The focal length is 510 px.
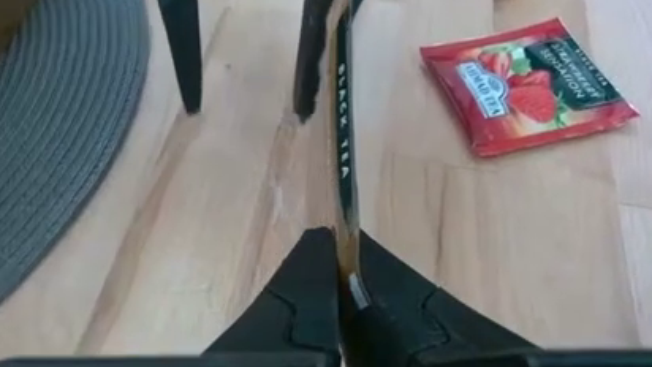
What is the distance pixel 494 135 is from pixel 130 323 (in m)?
0.161

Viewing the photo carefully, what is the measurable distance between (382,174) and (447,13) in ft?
0.357

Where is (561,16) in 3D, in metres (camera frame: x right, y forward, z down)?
(0.120, 0.268, -0.086)

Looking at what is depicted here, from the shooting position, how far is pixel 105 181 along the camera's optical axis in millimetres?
205

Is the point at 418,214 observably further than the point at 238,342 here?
Yes

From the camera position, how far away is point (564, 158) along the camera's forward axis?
0.220 m

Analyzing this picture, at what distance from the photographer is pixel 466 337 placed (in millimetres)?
64

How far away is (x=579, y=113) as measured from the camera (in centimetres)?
23.0

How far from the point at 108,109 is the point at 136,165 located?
35mm

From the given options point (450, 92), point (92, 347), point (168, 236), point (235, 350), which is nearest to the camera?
point (235, 350)

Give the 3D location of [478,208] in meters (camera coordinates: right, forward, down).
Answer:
(0.059, 0.207, 0.009)

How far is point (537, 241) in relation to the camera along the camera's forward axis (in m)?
0.200

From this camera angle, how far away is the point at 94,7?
0.261 metres

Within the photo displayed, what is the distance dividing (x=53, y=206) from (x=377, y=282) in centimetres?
16.6

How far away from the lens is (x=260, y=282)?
0.186 metres

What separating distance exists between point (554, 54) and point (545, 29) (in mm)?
18

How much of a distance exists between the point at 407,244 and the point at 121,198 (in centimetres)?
11.4

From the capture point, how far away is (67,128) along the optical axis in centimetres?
21.8

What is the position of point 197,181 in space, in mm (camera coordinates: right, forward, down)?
(-53, 207, -1)

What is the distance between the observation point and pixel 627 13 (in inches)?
10.68

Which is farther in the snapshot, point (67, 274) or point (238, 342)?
point (67, 274)

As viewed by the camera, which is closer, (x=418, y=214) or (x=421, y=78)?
(x=418, y=214)

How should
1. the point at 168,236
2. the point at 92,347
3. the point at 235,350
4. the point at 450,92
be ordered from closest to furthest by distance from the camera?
the point at 235,350, the point at 92,347, the point at 168,236, the point at 450,92
